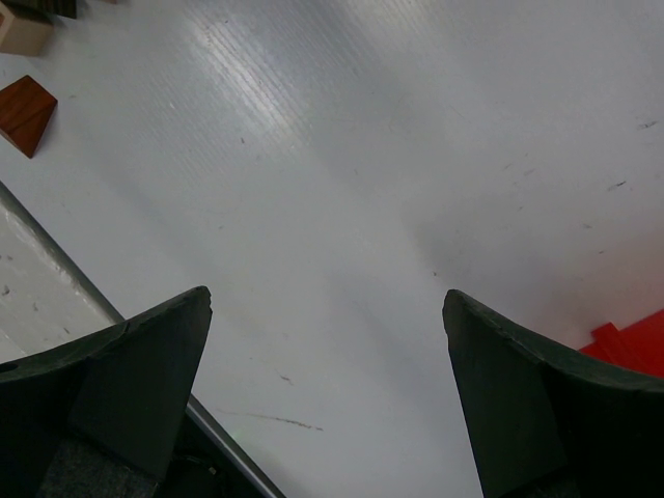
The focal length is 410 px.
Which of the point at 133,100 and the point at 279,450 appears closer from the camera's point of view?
the point at 133,100

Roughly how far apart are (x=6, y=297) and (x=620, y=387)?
47.3cm

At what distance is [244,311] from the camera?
1.085 ft

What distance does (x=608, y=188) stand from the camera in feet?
0.809

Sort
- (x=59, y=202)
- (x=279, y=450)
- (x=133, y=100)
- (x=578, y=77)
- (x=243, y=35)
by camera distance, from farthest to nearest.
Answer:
(x=279, y=450), (x=59, y=202), (x=133, y=100), (x=243, y=35), (x=578, y=77)

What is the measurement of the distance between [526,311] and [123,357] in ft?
0.860

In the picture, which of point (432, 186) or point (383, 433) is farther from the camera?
point (383, 433)

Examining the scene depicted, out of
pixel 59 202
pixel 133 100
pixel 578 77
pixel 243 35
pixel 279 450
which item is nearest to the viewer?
pixel 578 77

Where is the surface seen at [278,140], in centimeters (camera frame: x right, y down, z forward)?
(-4.2, -7.3, 27.9)

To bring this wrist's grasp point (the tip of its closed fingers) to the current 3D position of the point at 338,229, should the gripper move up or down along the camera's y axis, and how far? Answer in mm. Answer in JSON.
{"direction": "up", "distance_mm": 31}

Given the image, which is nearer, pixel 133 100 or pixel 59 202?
pixel 133 100

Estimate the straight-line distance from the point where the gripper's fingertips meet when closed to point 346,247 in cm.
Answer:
14.7

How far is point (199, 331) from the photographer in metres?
0.140

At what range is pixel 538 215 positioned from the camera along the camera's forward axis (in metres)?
0.260

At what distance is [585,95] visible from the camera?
23.3cm

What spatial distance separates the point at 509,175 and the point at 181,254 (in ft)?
0.820

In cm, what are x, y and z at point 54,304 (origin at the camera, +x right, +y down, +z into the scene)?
(-25.9, 5.2, 36.6)

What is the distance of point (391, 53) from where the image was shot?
24.7cm

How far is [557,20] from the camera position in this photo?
225mm

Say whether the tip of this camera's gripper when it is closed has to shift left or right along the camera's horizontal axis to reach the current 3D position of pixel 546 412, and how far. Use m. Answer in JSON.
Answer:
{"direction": "right", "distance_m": 0.043}

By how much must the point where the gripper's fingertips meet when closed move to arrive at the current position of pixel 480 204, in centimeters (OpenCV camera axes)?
(9.7, -4.6, 11.6)

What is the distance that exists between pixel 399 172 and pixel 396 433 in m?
0.216

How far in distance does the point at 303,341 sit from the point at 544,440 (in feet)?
0.869

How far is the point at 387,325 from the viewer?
1.011 ft

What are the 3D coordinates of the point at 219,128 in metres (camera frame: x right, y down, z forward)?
(-0.085, -0.083, 0.285)

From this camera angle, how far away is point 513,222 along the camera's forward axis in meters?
0.265

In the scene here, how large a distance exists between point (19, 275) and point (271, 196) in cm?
25.7
